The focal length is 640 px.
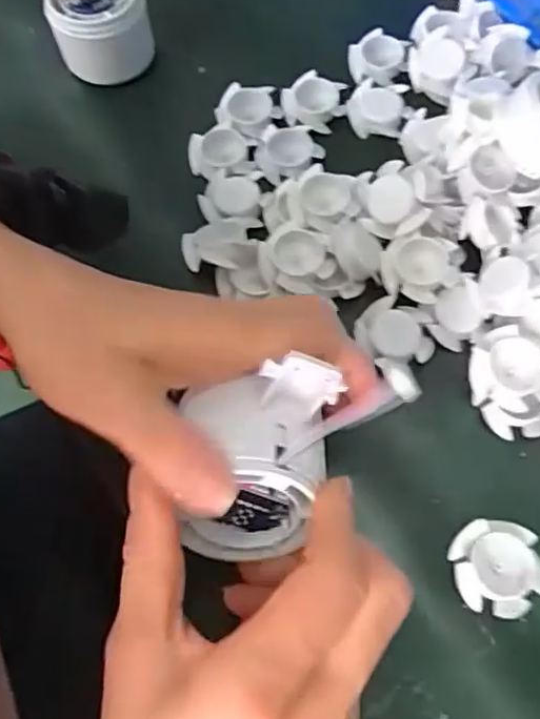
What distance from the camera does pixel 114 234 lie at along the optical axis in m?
0.307

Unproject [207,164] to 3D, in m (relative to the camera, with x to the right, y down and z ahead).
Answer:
(-0.037, -0.116, 0.374)

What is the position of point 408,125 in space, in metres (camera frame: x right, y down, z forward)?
(0.086, -0.145, 0.382)

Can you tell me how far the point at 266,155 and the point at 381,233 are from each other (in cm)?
8.8

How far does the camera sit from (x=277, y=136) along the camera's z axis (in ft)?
1.249

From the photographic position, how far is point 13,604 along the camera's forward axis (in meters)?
0.537

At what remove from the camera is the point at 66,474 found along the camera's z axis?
0.537m

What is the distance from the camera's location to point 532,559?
0.299 metres

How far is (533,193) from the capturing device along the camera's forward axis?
34.6 centimetres

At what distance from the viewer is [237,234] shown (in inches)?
13.76

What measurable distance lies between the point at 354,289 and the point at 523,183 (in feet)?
0.360

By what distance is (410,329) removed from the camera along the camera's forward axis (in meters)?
0.341

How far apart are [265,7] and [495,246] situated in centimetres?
28.6

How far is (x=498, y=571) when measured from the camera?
303 mm

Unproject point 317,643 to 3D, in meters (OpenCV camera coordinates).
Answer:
(0.014, 0.081, 0.193)

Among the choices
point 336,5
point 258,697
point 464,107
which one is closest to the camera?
point 258,697

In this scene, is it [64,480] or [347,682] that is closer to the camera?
[347,682]

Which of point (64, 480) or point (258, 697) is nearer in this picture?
point (258, 697)

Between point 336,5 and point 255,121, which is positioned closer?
point 255,121

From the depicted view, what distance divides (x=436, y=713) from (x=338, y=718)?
123 millimetres

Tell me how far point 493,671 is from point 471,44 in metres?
0.341

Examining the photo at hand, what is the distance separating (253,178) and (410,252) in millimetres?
103

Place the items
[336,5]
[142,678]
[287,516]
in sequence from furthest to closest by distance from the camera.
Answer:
1. [336,5]
2. [287,516]
3. [142,678]
